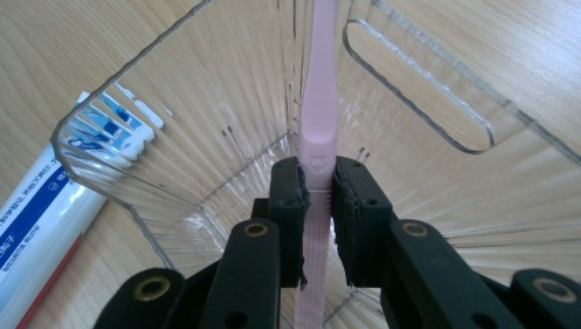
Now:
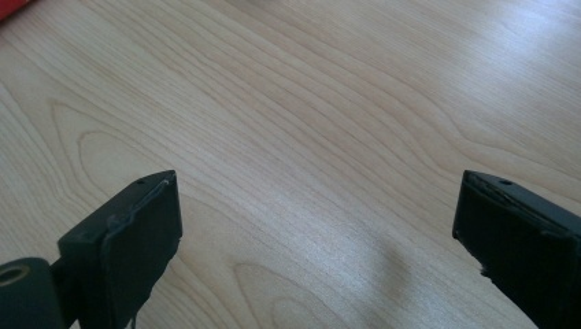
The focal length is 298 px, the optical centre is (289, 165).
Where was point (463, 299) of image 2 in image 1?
out of view
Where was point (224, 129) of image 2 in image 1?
out of view
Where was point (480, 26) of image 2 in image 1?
out of view
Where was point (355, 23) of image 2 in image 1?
out of view
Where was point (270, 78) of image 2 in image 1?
out of view
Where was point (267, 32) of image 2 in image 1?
out of view
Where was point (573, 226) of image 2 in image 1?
on the gripper
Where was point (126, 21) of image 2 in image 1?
out of view
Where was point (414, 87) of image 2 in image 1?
out of view
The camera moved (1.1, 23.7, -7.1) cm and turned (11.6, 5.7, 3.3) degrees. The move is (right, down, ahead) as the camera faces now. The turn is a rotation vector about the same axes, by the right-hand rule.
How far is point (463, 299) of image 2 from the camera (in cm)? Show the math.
Match in image 1: out of view, so can't triangulate
Depth by eye ≈ 11.3 cm
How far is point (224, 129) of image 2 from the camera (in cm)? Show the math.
Match in image 1: out of view, so can't triangulate
Depth by eye ≈ 14.7 cm
